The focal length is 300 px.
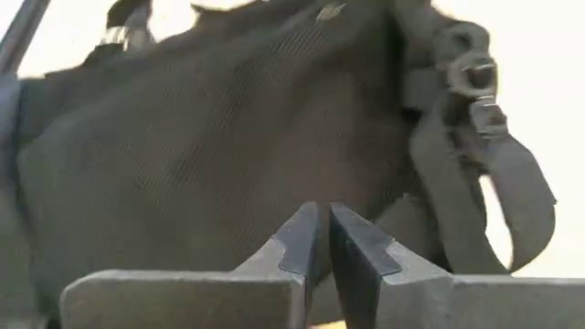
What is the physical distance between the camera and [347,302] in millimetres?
77

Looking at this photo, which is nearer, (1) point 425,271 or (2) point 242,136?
(1) point 425,271

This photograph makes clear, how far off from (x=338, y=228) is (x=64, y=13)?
0.529 m

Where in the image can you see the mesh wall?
[228, 137]

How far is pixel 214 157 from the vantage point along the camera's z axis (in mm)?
223

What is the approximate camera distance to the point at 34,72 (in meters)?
0.373

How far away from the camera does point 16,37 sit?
1.298ft

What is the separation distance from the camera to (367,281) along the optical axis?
0.063 metres

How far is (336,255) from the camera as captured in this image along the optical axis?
0.286ft

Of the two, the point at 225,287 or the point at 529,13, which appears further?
the point at 529,13

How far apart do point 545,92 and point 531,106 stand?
1.9 centimetres

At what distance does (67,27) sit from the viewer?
400mm

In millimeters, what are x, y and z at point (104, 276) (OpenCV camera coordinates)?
(-23, 13, 35)

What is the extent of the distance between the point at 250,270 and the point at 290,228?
0.023 meters

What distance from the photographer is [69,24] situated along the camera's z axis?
403mm

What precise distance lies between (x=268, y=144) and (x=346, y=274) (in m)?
0.157

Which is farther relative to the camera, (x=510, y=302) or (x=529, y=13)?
(x=529, y=13)

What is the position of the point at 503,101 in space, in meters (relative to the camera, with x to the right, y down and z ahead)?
(0.185, -0.058, 0.260)
